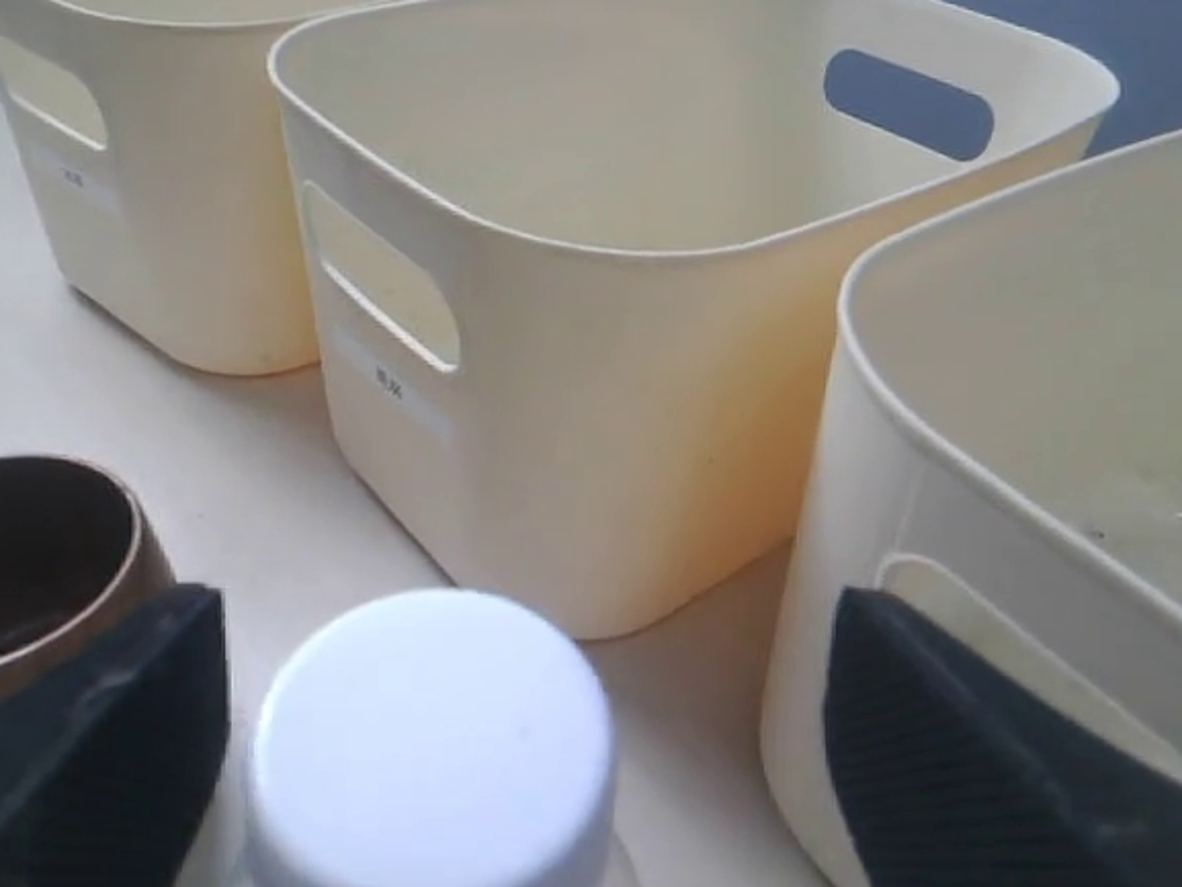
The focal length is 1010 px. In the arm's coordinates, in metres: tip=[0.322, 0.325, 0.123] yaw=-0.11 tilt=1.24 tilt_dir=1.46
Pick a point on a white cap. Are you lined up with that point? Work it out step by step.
White cap: at (431, 748)
Spot straight below the gripper: (535, 655)
Offset right in the image ≈ -0.011 m
Offset up in the image ≈ -0.016 m
Image right, in the arm's axes = (cos(yaw), sin(yaw)) = (cos(-0.11), sin(-0.11)) = (0.994, -0.110)
Image up, in the arm's axes = (-sin(yaw), cos(yaw)) = (0.110, 0.994)
Move = offset right × image right + offset up × image up = -0.011 × (0.994, -0.110) + (-0.016) × (0.110, 0.994) = (-0.013, -0.015) m
Target = tip + move = (0.322, 0.325) + (-0.013, -0.015) = (0.309, 0.310) m
Distance to move = √((-0.013)² + (-0.015)²) = 0.01985 m
Lined up (within 0.02 m)? 0.01985 < 0.02, so yes
